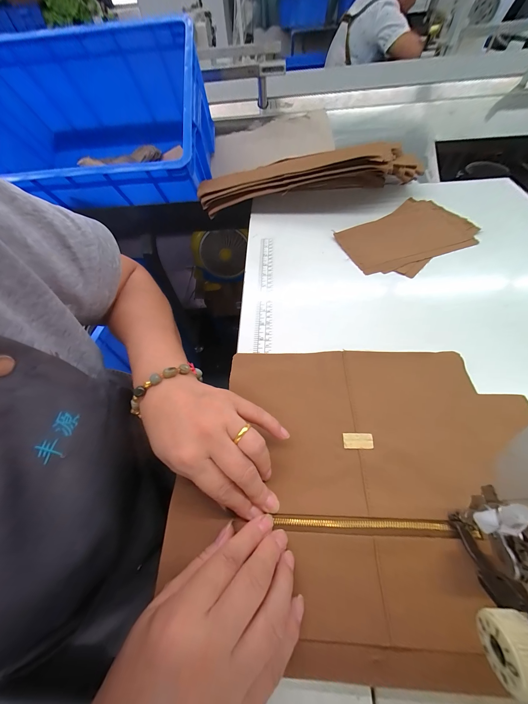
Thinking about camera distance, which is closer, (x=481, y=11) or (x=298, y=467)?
(x=298, y=467)

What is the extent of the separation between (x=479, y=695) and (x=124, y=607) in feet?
1.23

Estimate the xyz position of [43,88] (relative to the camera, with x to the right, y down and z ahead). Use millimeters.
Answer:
(-540, -646, 573)

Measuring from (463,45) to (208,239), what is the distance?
121.0 cm

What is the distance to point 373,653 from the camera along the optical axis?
0.16 metres

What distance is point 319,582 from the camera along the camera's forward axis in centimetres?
18.1

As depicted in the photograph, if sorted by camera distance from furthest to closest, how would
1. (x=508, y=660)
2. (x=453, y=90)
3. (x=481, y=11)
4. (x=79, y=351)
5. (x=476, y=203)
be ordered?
(x=481, y=11)
(x=453, y=90)
(x=476, y=203)
(x=79, y=351)
(x=508, y=660)

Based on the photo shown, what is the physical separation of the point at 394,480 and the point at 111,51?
0.98 m

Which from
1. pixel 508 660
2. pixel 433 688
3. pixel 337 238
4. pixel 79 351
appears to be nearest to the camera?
pixel 508 660

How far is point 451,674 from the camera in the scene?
0.15 m

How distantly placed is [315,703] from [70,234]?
415 mm

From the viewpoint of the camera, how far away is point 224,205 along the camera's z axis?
0.47 m

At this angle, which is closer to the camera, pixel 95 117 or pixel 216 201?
pixel 216 201

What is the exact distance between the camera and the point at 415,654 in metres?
0.16

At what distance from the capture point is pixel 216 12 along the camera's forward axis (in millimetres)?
1363

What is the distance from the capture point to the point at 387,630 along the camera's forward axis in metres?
0.16

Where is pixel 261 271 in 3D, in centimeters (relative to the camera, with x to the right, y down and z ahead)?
(-0.5, -13.3, 38.7)

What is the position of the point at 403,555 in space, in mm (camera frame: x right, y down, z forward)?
(109, 159, 183)

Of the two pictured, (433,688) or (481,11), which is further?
(481,11)

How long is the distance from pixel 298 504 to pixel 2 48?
1057mm

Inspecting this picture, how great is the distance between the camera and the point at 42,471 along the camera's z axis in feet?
0.58

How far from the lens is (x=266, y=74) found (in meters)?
0.60

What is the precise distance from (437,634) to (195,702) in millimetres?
162
